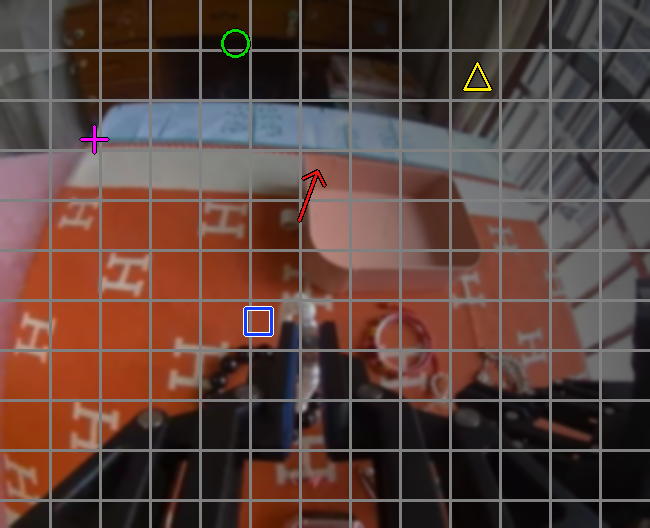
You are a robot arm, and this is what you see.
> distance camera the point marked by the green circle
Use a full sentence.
The camera sees the point marked by the green circle at a depth of 87.9cm.
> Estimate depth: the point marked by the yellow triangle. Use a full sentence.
In camera coordinates, the point marked by the yellow triangle has a depth of 54.1cm.
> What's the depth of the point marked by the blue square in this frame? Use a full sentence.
Measured from the camera, the point marked by the blue square is 26.2cm away.
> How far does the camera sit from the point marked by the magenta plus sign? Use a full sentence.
The camera is separated from the point marked by the magenta plus sign by 32.9cm.
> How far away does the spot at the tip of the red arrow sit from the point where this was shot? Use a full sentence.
The estimated depth of the spot at the tip of the red arrow from the camera is 32.5cm.
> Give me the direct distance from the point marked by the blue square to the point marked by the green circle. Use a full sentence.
A string stretched from the point marked by the blue square to the point marked by the green circle would measure 105.3cm.
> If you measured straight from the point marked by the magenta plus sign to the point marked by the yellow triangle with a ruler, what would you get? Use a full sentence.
A straight line from the point marked by the magenta plus sign to the point marked by the yellow triangle would be 73.0cm long.
